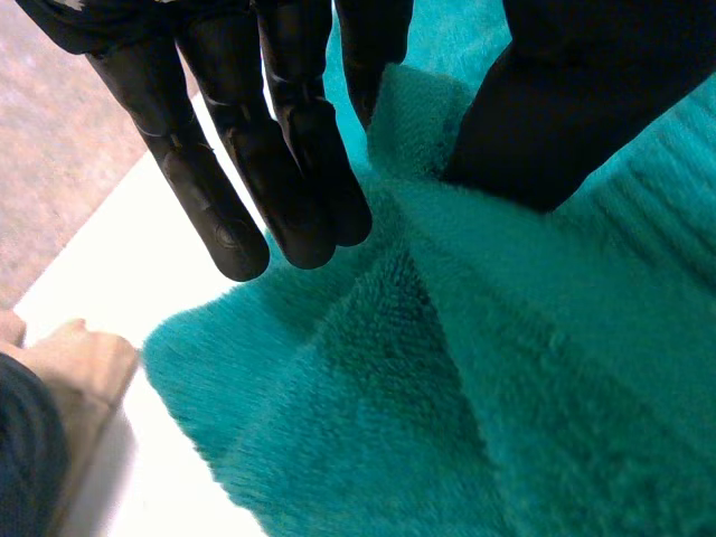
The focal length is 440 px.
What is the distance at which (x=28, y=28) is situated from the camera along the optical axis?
45.8 centimetres

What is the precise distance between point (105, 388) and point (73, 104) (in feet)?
1.401

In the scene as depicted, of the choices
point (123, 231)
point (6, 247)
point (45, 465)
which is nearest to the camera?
point (45, 465)

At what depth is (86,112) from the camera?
0.506 m

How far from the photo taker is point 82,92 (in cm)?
49.8

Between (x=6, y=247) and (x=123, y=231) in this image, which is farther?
(x=6, y=247)

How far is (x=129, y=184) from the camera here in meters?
0.509

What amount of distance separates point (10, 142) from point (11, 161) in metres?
0.020

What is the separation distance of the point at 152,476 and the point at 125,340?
7.5cm

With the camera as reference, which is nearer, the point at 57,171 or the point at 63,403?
the point at 63,403

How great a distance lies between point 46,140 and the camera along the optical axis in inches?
19.31

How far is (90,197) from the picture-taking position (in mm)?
531

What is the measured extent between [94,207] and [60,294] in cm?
16.1

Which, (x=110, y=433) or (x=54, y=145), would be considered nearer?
(x=110, y=433)

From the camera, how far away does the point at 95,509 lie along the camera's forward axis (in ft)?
0.604

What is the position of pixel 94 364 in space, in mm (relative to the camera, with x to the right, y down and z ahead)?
(-135, 47, 222)

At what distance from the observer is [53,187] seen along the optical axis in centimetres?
50.6

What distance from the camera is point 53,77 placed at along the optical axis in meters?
0.480

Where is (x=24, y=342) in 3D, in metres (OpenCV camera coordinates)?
(-0.312, 0.066, 0.405)

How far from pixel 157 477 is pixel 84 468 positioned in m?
0.043

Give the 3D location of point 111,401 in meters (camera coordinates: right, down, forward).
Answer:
(-0.121, 0.063, 0.212)

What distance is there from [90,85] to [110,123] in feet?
0.144

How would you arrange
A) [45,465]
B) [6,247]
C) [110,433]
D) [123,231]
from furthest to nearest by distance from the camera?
[6,247]
[123,231]
[110,433]
[45,465]
